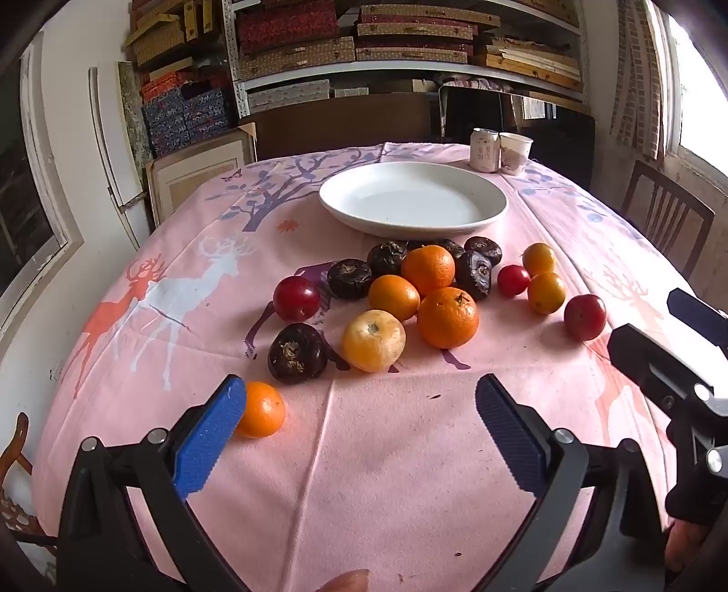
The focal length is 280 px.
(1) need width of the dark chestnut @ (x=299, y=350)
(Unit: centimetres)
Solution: Around 4.3 centimetres across.
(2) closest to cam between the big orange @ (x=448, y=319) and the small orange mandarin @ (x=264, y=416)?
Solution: The small orange mandarin is in front.
